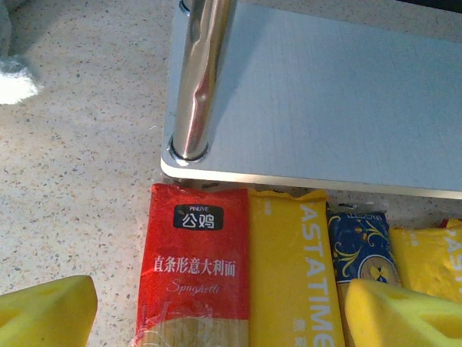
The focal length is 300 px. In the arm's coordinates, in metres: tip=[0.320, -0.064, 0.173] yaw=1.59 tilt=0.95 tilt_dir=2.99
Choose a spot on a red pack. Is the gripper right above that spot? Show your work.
Red pack: at (193, 301)
Where the gripper would land: (179, 314)
Error right in the image ≈ 0.010 m
Error up in the image ≈ 0.008 m
Image right, in the arm's axes = (cos(yaw), sin(yaw)) = (cos(1.59), sin(1.59)) = (-0.019, 1.000)
Image up, in the arm's axes = (-sin(yaw), cos(yaw)) = (-1.000, -0.019)
Move = error right * image right + error up * image up = 0.010 * (-0.019, 1.000) + 0.008 * (-1.000, -0.019) = (-0.008, 0.010) m
New position = tip + move = (0.320, -0.064) + (-0.008, 0.010) = (0.312, -0.054) m
Distance to move = sqrt((-0.008)^2 + 0.010^2) = 0.013 m
Lined up (within 0.02 m)? 0.013 < 0.02, so yes
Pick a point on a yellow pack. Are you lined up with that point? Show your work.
Yellow pack: at (295, 315)
Where the gripper would land: (179, 314)
Error right in the image ≈ 0.087 m
Error up in the image ≈ -0.001 m
Image right, in the arm's axes = (cos(yaw), sin(yaw)) = (cos(1.59), sin(1.59)) = (-0.019, 1.000)
Image up, in the arm's axes = (-sin(yaw), cos(yaw)) = (-1.000, -0.019)
Move = error right * image right + error up * image up = 0.087 * (-0.019, 1.000) + (-0.001) * (-1.000, -0.019) = (-0.001, 0.087) m
New position = tip + move = (0.320, -0.064) + (-0.001, 0.087) = (0.319, 0.023) m
Distance to move = sqrt((-0.001)^2 + 0.087^2) = 0.087 m
Lined up (within 0.02 m)? 0.087 >= 0.02, so no
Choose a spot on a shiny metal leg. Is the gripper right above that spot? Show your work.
Shiny metal leg: at (210, 17)
Where the gripper would land: (179, 314)
Error right in the image ≈ -0.007 m, after correcting for the viewing angle (in raw pixels, the point is right of the landing spot)
Error up in the image ≈ 0.113 m
Image right, in the arm's axes = (cos(yaw), sin(yaw)) = (cos(1.59), sin(1.59)) = (-0.019, 1.000)
Image up, in the arm's axes = (-sin(yaw), cos(yaw)) = (-1.000, -0.019)
Move = error right * image right + error up * image up = -0.007 * (-0.019, 1.000) + 0.113 * (-1.000, -0.019) = (-0.113, -0.009) m
New position = tip + move = (0.320, -0.064) + (-0.113, -0.009) = (0.207, -0.073) m
Distance to move = sqrt((-0.113)^2 + (-0.009)^2) = 0.113 m
Lined up (within 0.02 m)? 0.113 >= 0.02, so no
